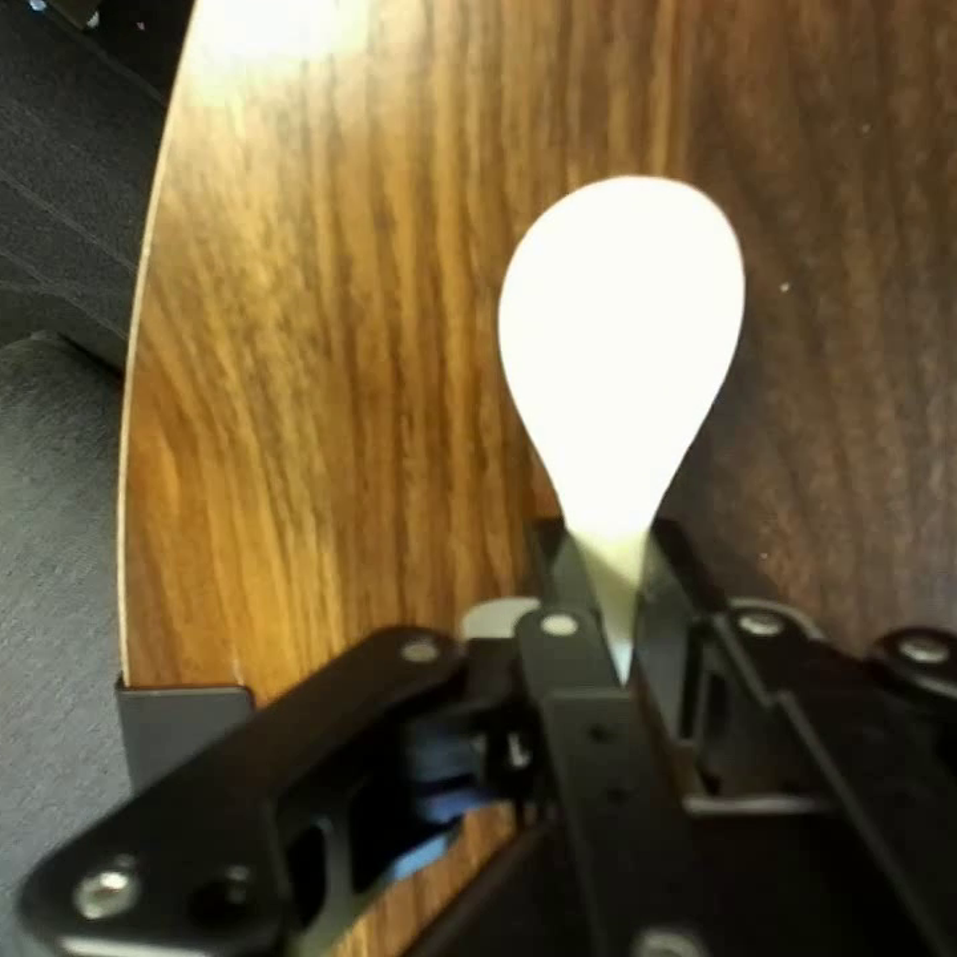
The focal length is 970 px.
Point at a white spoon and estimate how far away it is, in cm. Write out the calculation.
Pixel: (625, 281)
Endpoints: (507, 383), (689, 443)
Size in pixels = √((689 − 507)² + (443 − 383)²) = 192 px
Actual size ≈ 3.1 cm
Depth = focal length × actual size ÷ size in pixels = 970 × 3.1 ÷ 192 = 15.7 cm
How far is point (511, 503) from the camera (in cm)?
18.4
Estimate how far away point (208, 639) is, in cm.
19.4
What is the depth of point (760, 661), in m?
0.118
